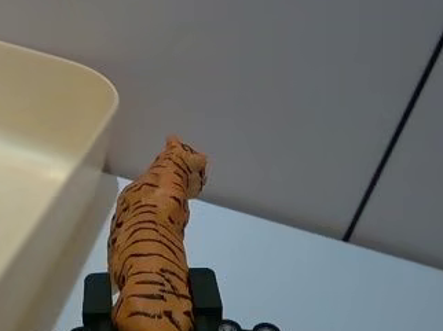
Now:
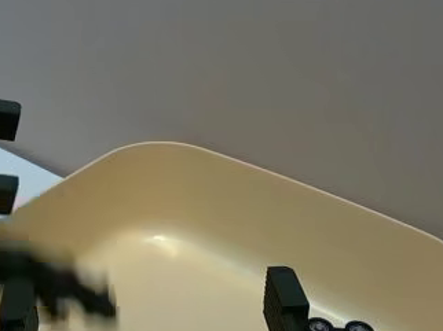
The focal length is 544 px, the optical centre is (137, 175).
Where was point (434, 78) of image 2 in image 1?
out of view
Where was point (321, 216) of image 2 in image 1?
out of view
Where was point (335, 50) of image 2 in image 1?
out of view
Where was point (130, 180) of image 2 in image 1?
out of view
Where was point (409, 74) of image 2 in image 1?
out of view
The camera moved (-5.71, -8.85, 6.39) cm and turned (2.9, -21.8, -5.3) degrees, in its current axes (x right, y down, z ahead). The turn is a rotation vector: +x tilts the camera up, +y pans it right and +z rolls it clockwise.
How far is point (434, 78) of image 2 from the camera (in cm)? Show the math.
In image 1: out of view, so can't triangulate
Depth ≈ 26.2 cm
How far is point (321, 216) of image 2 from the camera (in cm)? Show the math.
In image 1: out of view, so can't triangulate
Depth ≈ 33.0 cm
